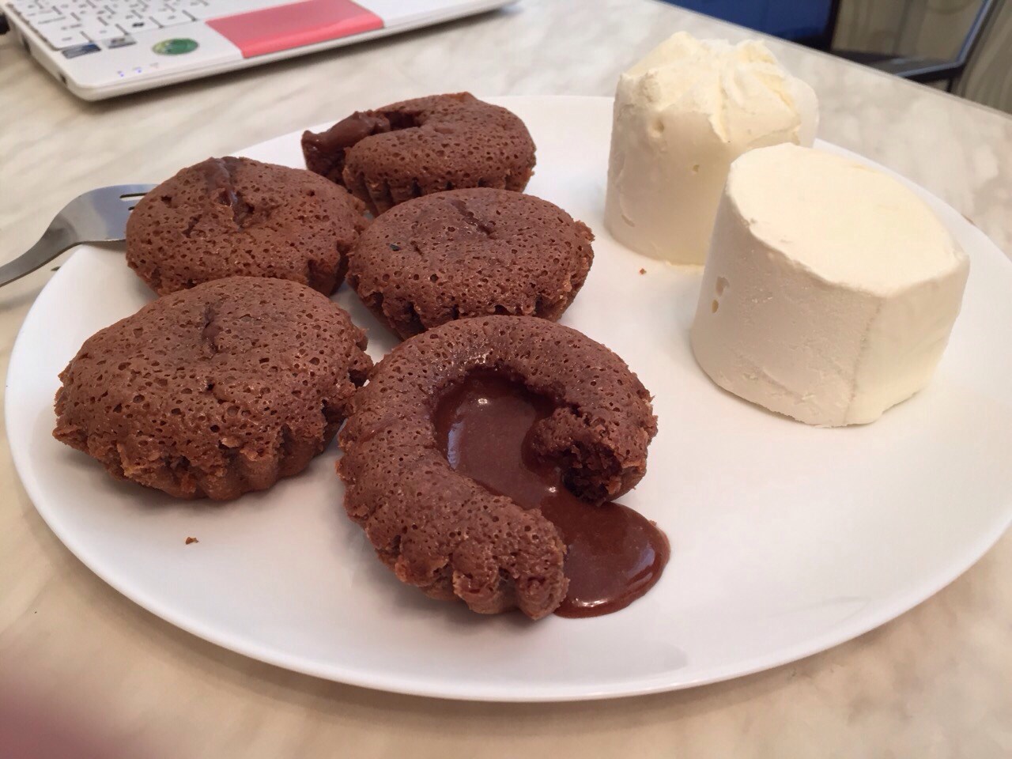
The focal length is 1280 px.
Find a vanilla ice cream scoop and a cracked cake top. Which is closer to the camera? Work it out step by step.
Vanilla ice cream scoop: at (825, 288), depth ≈ 29.9 cm
Cracked cake top: at (242, 226), depth ≈ 34.1 cm
Comparison: 29.9 < 34.1
Closer: vanilla ice cream scoop
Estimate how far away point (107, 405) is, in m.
0.282
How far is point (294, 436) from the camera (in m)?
0.287
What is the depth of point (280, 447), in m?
0.288
